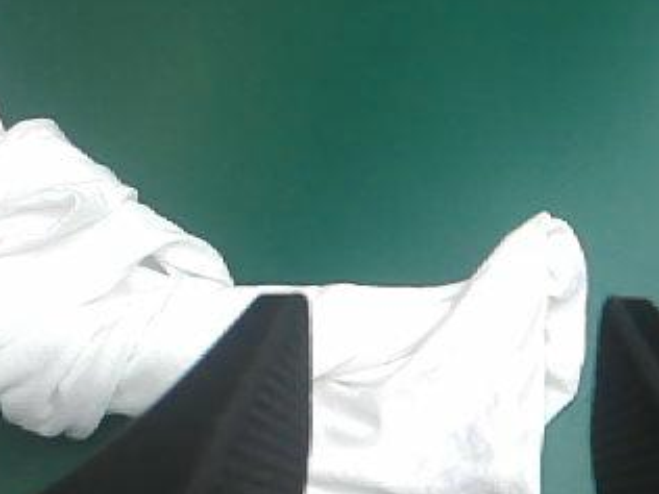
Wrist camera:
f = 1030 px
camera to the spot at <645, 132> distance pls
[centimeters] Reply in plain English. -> About 49cm from the camera.
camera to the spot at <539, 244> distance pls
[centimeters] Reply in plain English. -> About 45cm from the camera.
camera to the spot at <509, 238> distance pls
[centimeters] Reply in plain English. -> About 45cm from the camera.
